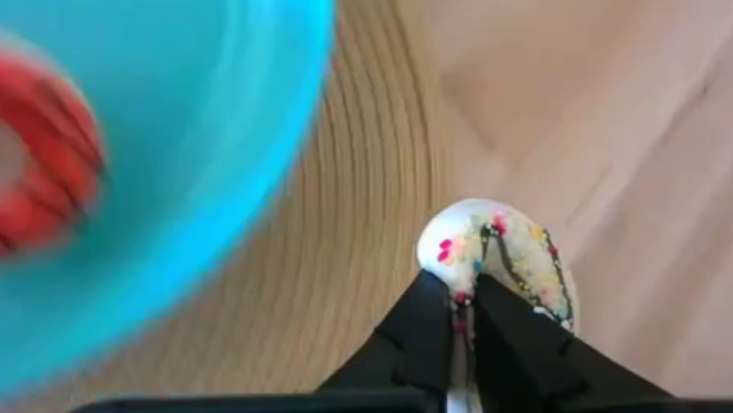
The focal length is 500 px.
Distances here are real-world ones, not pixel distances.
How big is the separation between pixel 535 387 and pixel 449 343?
1.9cm

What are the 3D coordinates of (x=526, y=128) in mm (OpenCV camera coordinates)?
(80, -39, 243)

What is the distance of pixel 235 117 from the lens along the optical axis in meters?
0.17

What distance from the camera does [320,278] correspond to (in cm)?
20.0

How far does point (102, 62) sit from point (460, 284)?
0.14m

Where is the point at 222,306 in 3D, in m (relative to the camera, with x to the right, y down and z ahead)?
(-0.051, 0.036, 0.184)

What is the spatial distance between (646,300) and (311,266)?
8.04 inches

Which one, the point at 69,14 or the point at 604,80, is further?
the point at 604,80

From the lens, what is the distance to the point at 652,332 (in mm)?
273

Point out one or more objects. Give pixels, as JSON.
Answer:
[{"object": "tiny cream sprinkled donut", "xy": [504, 267]}]

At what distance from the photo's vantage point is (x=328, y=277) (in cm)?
20.1

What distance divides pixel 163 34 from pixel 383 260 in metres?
0.12

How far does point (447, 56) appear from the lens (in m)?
0.23

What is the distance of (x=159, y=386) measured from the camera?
0.17 m

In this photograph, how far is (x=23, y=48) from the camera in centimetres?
15.8

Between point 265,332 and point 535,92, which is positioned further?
point 535,92

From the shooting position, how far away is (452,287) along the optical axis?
9.5 cm

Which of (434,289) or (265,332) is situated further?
(265,332)
